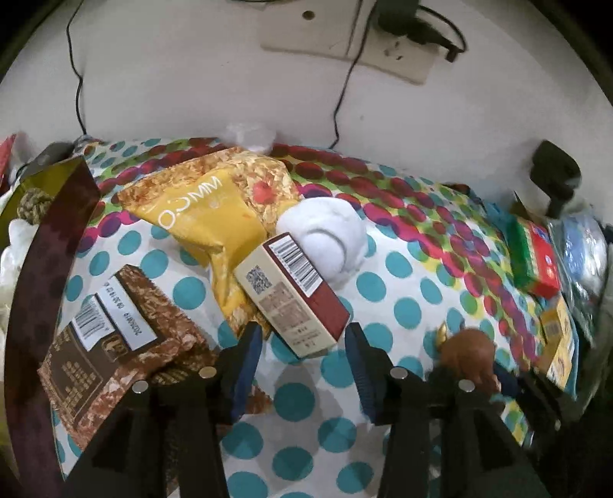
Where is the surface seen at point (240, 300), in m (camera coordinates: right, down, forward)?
(-0.034, 0.020, 0.125)

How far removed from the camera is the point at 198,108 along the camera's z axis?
216mm

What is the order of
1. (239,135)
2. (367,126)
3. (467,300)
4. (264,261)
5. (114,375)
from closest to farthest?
(114,375)
(264,261)
(467,300)
(239,135)
(367,126)

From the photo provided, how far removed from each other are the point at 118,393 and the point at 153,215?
98mm

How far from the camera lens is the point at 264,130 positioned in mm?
209

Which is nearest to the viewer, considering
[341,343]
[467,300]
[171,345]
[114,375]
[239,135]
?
[114,375]

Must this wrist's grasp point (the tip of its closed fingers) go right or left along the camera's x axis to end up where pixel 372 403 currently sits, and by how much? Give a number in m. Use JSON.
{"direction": "right", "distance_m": 0.024}

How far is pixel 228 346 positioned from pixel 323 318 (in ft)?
0.212

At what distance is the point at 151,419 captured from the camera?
0.050m

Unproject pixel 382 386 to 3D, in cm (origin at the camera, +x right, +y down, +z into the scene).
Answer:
(2.8, 4.2, 7.0)

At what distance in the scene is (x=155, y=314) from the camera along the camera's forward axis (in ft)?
0.306

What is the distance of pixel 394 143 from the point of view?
24.1 cm

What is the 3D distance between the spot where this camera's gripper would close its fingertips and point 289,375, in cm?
3.3

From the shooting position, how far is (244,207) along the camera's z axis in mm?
147

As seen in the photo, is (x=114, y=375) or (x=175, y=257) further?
(x=175, y=257)

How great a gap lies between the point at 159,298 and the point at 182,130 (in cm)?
25.0

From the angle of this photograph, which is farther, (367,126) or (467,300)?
(367,126)

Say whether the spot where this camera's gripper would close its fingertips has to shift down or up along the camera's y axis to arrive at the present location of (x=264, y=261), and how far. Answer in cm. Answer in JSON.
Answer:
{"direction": "up", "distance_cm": 3.6}

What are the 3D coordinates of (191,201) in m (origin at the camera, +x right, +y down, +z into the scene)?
(-0.063, -0.035, 0.120)

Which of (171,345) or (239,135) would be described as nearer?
(171,345)

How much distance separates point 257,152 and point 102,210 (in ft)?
0.561

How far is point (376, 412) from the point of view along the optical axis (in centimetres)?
6.4

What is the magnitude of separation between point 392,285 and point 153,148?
0.313 meters

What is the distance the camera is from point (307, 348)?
117 millimetres

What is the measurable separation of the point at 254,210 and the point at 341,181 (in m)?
0.117

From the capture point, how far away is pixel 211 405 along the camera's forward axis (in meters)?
0.062

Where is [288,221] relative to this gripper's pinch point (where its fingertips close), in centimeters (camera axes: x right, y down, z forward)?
(-0.7, -5.9, 0.0)
